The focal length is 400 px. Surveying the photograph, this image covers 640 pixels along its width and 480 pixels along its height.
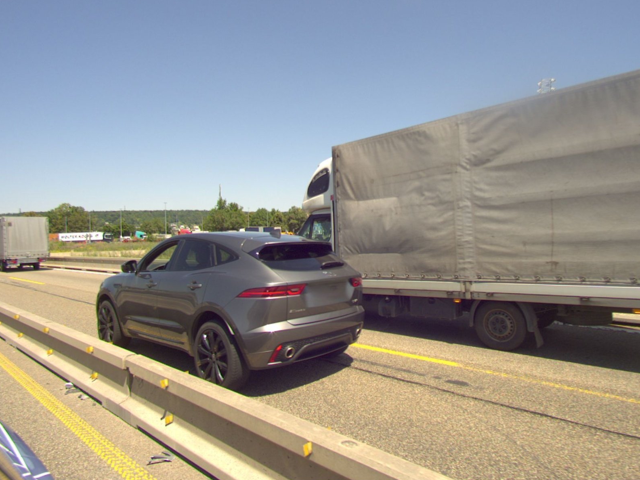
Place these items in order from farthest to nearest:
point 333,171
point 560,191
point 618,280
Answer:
point 333,171 > point 560,191 > point 618,280

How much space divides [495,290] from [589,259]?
112 cm

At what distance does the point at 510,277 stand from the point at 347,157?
339 centimetres

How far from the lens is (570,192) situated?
4.64 meters

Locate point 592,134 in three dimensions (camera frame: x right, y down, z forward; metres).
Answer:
(3.11, -1.17, 4.50)

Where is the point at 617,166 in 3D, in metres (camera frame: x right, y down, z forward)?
(3.27, -0.79, 4.34)

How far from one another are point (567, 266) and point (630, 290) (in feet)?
2.08

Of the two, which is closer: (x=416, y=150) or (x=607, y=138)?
(x=607, y=138)

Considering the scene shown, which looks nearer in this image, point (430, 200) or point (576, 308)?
point (576, 308)

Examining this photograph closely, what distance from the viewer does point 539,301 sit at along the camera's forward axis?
4924 mm

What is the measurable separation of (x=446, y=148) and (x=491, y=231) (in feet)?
4.21

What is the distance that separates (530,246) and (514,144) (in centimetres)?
127

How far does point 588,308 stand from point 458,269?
5.50 feet

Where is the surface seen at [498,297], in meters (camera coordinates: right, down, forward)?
(2.34, 0.73, 5.20)

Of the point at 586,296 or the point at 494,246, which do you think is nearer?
the point at 586,296

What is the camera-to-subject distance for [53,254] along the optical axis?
83.0 feet

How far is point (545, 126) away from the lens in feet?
15.7

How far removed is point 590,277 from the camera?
14.8 ft

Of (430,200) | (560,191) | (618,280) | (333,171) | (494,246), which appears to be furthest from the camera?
(333,171)

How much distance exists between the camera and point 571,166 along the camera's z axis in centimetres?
465

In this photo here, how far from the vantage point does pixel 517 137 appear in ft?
16.4

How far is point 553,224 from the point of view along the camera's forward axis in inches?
188

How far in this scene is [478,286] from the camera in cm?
534
